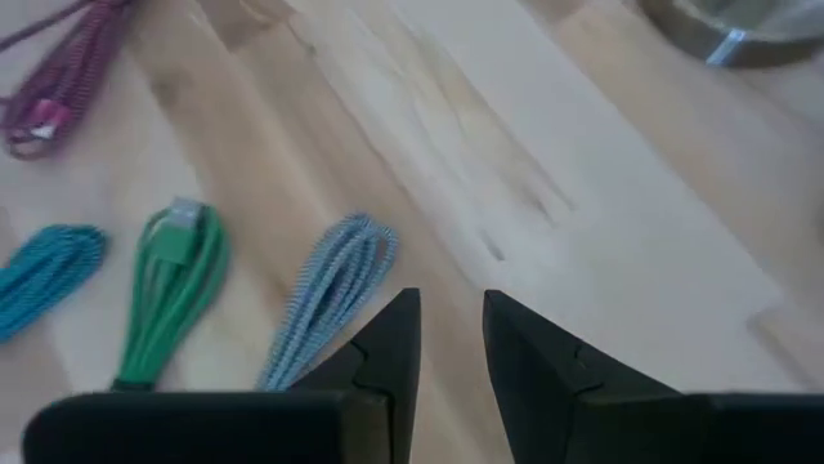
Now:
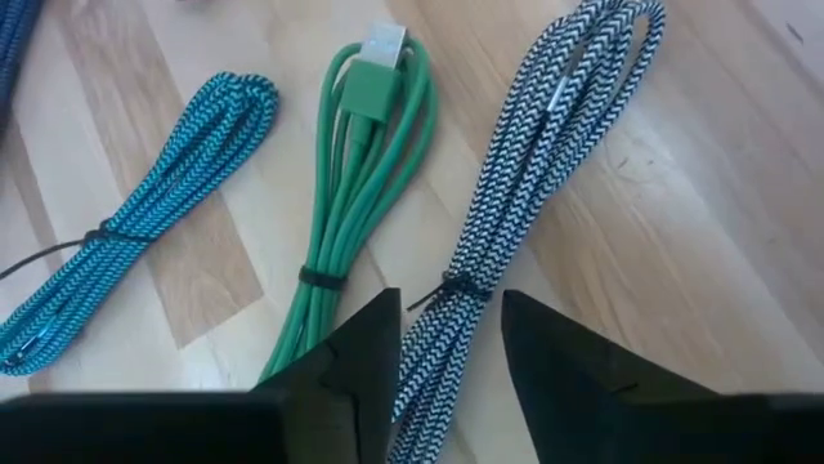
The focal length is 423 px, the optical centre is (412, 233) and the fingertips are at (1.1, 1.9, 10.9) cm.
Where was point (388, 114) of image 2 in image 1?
[188, 259]
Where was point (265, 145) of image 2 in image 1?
[92, 278]
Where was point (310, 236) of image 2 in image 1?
[122, 353]
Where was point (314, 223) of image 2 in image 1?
[126, 343]
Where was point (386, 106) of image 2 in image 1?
[187, 254]
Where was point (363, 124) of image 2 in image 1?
[170, 267]
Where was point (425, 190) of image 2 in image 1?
[218, 314]
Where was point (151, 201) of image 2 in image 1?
out of view
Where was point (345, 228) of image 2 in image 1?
[153, 346]
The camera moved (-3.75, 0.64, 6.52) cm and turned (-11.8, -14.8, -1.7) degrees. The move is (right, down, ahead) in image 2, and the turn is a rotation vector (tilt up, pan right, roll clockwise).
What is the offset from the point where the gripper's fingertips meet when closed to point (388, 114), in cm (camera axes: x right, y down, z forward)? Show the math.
In image 1: (188, 259)
Lens distortion: small
Corrected for the turn = (188, 259) rotated by (11.8, 14.8, 1.7) degrees = (313, 168)
Disparity in x = 313 - 388 = -75 px
Pixels from centre = 313 - 412 = -99 px
Depth = (focal length * move right - pixels from centre * move ahead) / disparity = (423 * (-3.75) - (-99) * 6.52) / (-75) = (-1586.25 - (-645.48)) / (-75) = -940.77 / (-75) = 12.5 cm
Right of the camera = (x - centre x) * depth / focal length = (388 - 412) * 12.5 / 423 = -0.7 cm
Down from the camera = (y - centre y) * depth / focal length = (114 - 233) * 12.5 / 423 = -3.5 cm
Offset = (right, down, depth) - fingertips = (-0.7, -3.5, 12.5) - (1.1, 1.9, 10.9) = (-1.8, -5.4, 1.6) cm
Between the fingers? no
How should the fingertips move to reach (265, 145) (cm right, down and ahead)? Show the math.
In image 1: (92, 278)
Lens distortion: small
Corrected for the turn = (92, 278) rotated by (11.8, 14.8, 1.7) degrees = (238, 183)
Disparity in y = 183 - 145 = 38 px
Pixels from centre = 183 - 233 = -50 px
Depth = (focal length * move down - pixels from centre * move ahead) / disparity = (423 * 0.64 - (-50) * 6.52) / 38 = (270.72 - (-326)) / 38 = 596.72 / 38 = 15.7 cm
Right of the camera = (x - centre x) * depth / focal length = (265 - 412) * 15.7 / 423 = -5.5 cm
Down from the camera = (y - centre y) * depth / focal length = (145 - 233) * 15.7 / 423 = -3.3 cm
Offset = (right, down, depth) - fingertips = (-5.5, -3.3, 15.7) - (1.1, 1.9, 10.9) = (-6.6, -5.2, 4.8) cm
Between the fingers? no
